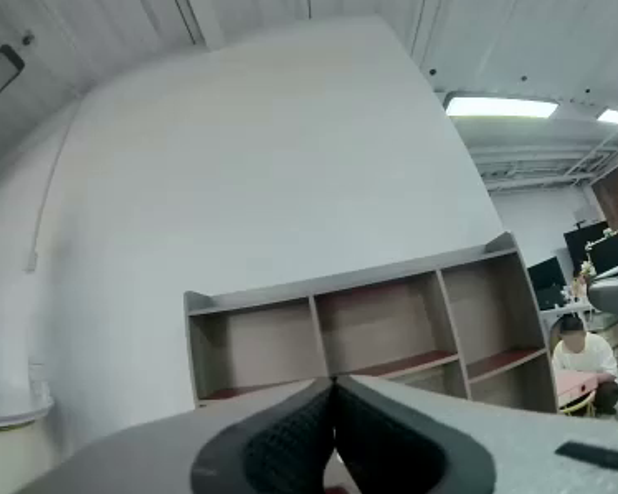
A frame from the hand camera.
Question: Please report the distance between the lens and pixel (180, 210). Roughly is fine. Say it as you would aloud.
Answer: eight hundred twenty-nine millimetres

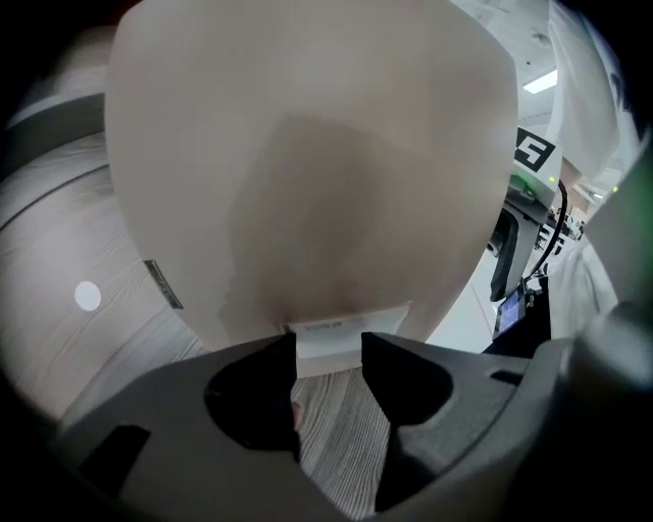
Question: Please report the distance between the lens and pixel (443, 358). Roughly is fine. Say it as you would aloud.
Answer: forty-five millimetres

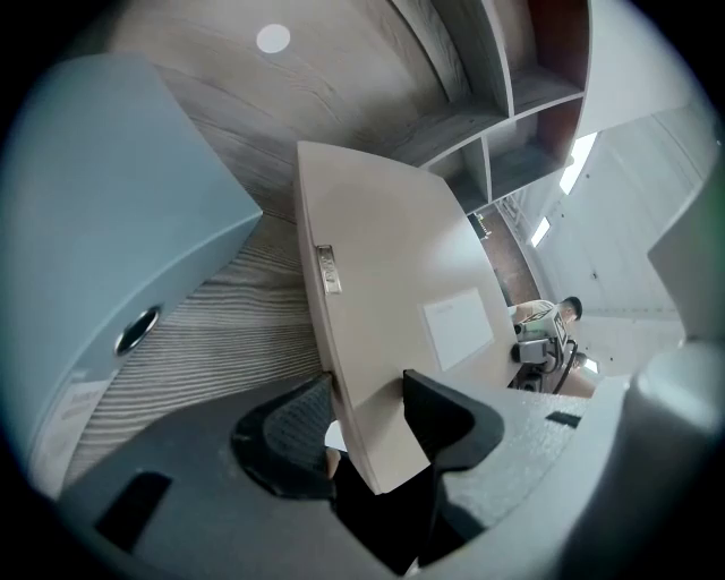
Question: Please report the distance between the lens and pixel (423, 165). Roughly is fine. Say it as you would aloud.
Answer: two hundred sixty-two millimetres

